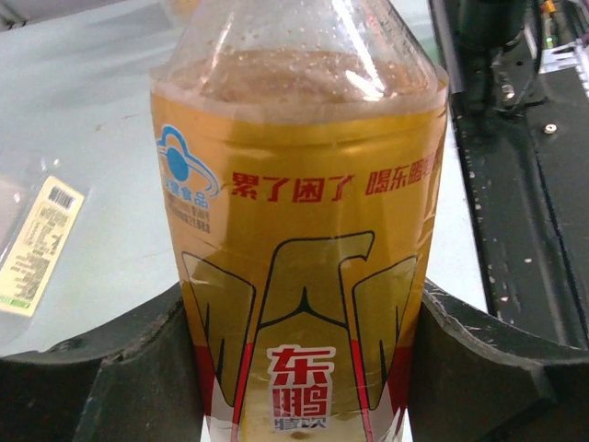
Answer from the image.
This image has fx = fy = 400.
Estimate depth: the spot at pixel <328, 269>. (Unit: mm)
Answer:
78 millimetres
Need depth of the spot at pixel <2, 134> from the camera. (Unit: mm)
Answer:
583 millimetres
Can you estimate how far the spot at pixel <328, 269> is from the spot at pixel <546, 97>? (Unit: mm)
Answer:
390 millimetres
From the camera's point of view, which is nearer: the spot at pixel <54, 194> or the spot at pixel <502, 170>?
Answer:
the spot at pixel <502, 170>
